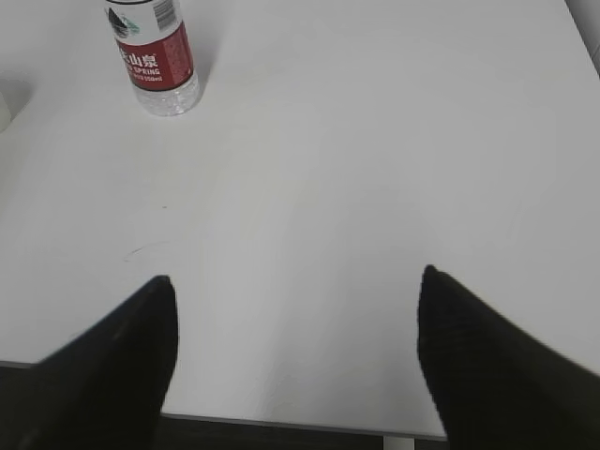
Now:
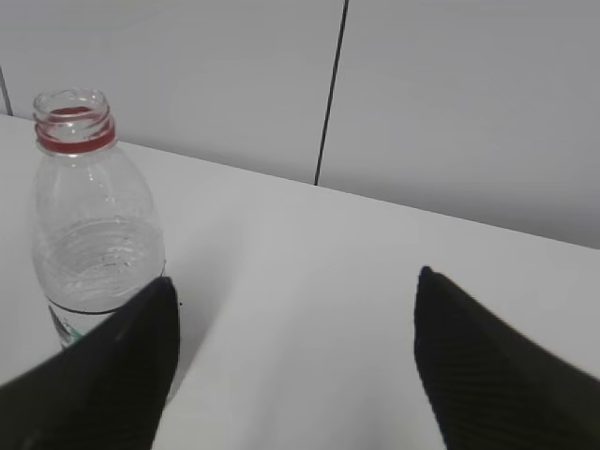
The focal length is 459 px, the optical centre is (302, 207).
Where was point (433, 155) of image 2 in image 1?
out of view
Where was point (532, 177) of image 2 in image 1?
out of view
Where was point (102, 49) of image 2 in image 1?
out of view
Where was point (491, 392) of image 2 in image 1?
on the gripper
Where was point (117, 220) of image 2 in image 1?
out of view
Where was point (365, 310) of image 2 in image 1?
[324, 33]
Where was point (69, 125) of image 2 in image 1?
out of view
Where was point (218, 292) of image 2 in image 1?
[213, 39]
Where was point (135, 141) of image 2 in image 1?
out of view
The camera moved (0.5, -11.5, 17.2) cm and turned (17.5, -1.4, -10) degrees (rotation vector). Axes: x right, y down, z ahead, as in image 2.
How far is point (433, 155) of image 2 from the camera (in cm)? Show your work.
In image 1: out of view, so can't triangulate
Depth by eye ≈ 53.6 cm
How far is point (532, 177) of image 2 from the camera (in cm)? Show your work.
In image 1: out of view, so can't triangulate
Depth by eye ≈ 52.8 cm
